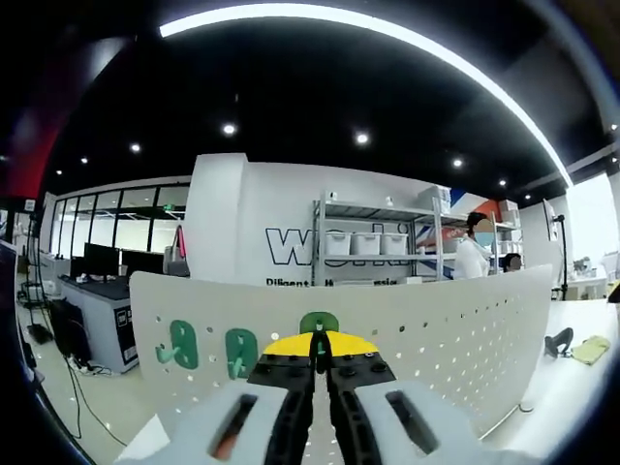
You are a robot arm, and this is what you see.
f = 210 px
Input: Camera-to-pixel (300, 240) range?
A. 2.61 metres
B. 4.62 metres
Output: A
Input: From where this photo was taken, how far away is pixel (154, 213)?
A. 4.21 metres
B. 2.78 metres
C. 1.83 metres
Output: B
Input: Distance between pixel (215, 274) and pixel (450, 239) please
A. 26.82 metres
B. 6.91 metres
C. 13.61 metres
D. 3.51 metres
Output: D
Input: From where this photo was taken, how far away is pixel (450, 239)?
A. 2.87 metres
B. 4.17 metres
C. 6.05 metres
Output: A
